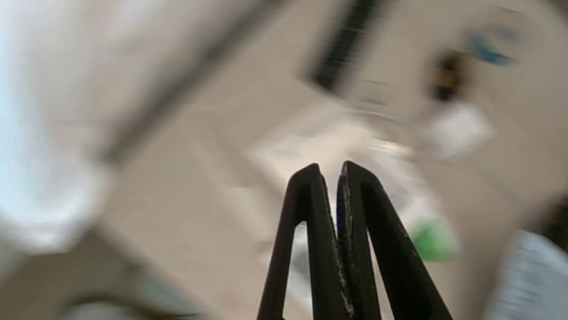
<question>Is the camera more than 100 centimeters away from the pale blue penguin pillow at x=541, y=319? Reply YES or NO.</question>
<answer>NO</answer>
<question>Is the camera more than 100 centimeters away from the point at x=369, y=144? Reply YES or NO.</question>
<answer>NO</answer>
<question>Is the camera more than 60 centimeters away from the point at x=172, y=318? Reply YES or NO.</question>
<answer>YES</answer>
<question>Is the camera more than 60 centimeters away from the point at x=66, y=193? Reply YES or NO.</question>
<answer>NO</answer>
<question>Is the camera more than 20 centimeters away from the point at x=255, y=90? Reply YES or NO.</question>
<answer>YES</answer>
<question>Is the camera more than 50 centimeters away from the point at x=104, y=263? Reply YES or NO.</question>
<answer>YES</answer>
